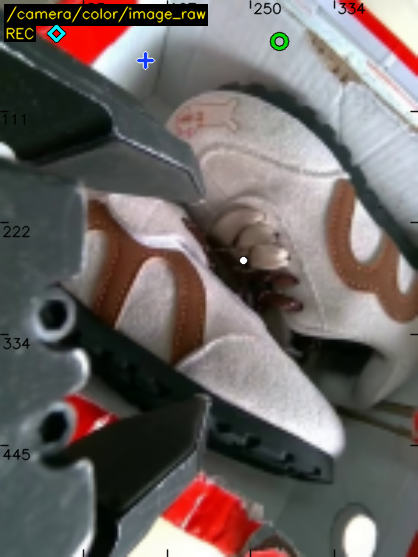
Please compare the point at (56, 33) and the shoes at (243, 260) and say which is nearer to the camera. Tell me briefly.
It's the point at (56, 33).
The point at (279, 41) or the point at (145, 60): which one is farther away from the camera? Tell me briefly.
The point at (145, 60) is deeper.
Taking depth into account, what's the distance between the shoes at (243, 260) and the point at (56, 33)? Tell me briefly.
10.3 cm
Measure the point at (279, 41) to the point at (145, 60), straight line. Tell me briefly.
Around 6.1 cm, point to point.
